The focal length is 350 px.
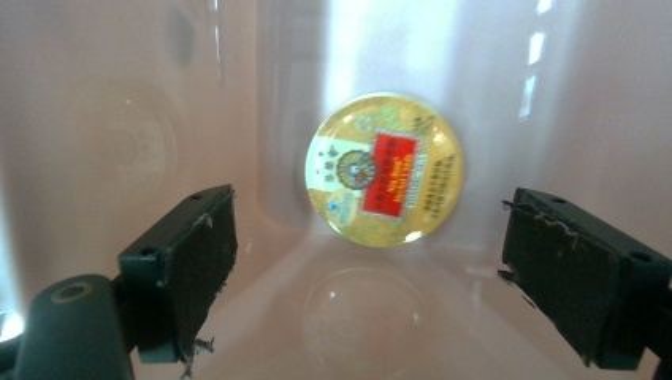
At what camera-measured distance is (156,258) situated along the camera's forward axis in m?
0.063

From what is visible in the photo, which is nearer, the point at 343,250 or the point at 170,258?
the point at 170,258

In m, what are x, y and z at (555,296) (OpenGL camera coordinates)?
(0.049, -0.024, -0.077)

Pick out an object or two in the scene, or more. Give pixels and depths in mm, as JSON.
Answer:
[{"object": "tin", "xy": [384, 168], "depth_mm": 155}]

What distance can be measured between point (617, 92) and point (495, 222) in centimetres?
8.1

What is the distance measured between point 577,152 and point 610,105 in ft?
0.082

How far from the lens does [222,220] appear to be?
0.088m

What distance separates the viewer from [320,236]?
0.198 metres

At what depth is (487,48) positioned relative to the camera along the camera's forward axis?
159 mm

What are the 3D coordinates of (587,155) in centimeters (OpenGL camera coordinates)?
(12.3, 1.6, -16.7)

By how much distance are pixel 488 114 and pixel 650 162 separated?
0.264 ft

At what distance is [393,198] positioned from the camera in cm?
15.8

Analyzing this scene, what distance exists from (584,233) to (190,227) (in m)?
0.082

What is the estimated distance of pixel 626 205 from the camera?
17.2cm

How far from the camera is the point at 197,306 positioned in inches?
2.98

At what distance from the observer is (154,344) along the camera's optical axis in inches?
2.60

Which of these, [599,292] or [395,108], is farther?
[395,108]

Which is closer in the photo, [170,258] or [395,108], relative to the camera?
[170,258]
